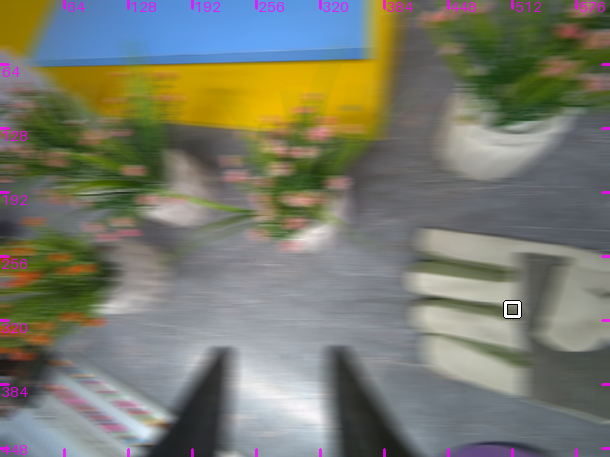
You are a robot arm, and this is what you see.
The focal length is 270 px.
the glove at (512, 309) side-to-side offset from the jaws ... right by 22.0 cm
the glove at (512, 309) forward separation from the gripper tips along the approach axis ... 12.5 cm
